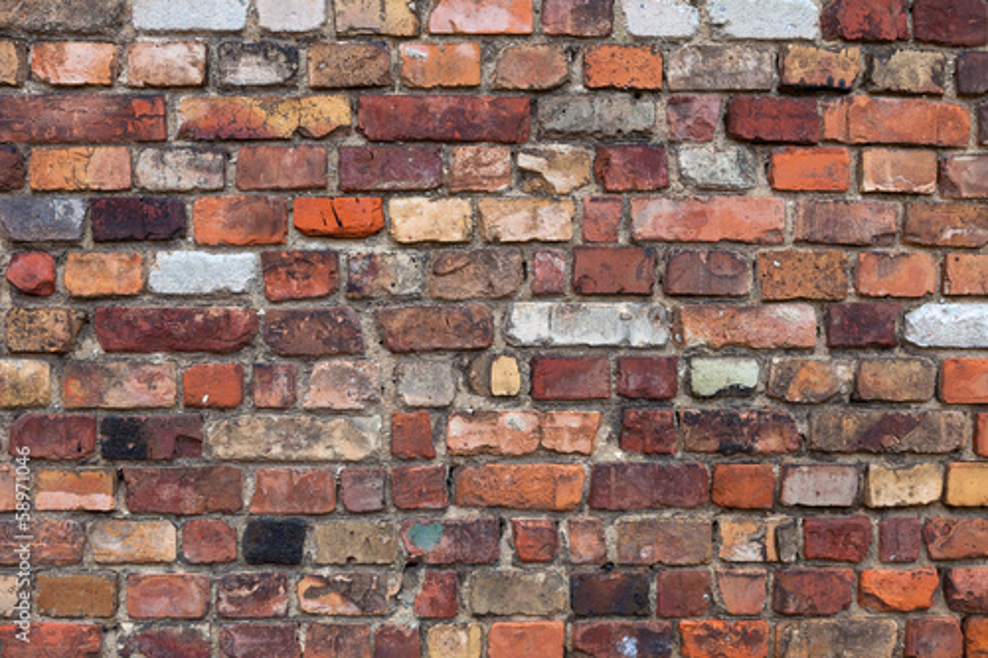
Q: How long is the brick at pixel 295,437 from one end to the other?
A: approx. 0.8 ft
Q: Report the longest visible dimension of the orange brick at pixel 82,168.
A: approx. 0.5 ft
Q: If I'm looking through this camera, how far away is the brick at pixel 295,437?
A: approx. 4.5 ft
